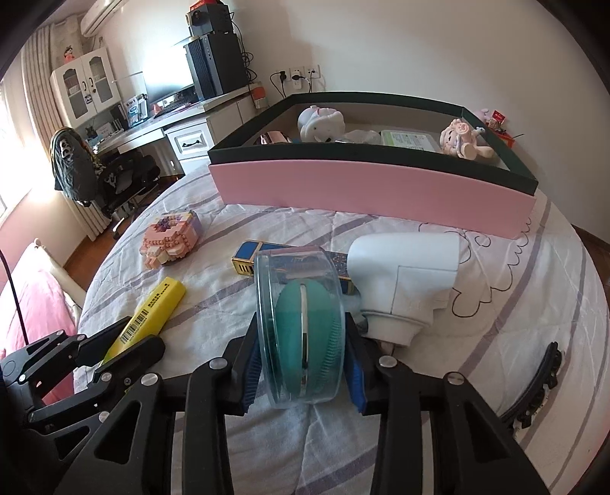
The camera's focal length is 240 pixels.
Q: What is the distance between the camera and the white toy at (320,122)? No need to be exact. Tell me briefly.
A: Somewhere near 9 inches.
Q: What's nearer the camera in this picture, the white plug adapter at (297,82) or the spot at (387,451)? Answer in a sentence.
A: Pretty sure it's the spot at (387,451).
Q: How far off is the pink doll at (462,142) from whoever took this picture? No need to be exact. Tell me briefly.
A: 7 inches.
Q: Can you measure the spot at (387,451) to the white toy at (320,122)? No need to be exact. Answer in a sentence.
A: My estimate is 11 inches.
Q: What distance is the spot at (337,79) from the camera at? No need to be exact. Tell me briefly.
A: About 39 inches from the camera.
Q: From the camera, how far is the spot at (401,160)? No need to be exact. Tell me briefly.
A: Around 5 inches.
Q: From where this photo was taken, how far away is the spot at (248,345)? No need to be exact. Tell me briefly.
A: Close to 4 inches.
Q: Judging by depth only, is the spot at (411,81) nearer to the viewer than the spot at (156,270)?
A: nope
